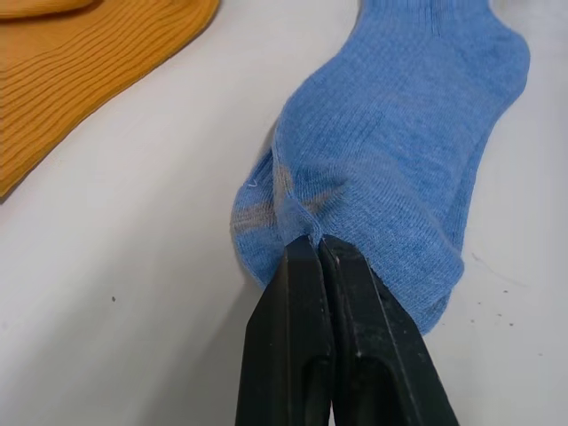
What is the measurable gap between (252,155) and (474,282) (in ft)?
0.307

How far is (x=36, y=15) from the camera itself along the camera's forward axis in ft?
0.472

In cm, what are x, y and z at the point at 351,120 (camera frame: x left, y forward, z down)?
(-2.8, 14.4, -3.7)

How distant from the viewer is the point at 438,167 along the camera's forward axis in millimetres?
142

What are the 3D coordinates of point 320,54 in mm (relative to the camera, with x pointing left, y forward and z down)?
(-19, 174, -78)

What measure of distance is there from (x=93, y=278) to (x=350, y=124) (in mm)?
107

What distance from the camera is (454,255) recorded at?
0.374ft

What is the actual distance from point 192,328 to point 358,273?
56 mm

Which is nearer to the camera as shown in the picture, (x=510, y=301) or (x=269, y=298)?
(x=269, y=298)

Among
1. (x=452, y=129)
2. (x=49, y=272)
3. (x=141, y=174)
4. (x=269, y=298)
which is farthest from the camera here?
(x=452, y=129)

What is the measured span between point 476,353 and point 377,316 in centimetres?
7.1

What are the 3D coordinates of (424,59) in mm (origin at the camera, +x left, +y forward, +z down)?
(-70, 173, -75)

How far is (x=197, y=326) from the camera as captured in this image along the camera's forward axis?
4.07 inches

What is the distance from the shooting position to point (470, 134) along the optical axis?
157 mm

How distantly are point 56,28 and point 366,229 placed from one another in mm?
150

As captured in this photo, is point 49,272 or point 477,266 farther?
point 477,266

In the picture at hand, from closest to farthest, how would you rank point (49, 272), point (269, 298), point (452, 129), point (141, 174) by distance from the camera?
point (269, 298) < point (49, 272) < point (141, 174) < point (452, 129)

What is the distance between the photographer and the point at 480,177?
15.1cm

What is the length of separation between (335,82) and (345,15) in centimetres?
6.6

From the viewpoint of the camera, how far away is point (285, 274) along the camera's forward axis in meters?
0.073

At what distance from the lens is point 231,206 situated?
12.4 centimetres

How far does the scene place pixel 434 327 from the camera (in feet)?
0.372
